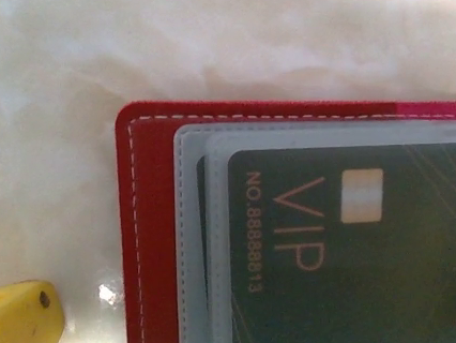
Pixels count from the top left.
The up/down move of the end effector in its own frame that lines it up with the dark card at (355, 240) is two centimetres up.
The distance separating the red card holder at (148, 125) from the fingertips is five centimetres.
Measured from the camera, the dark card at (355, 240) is eight centimetres away.
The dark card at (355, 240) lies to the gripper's right.
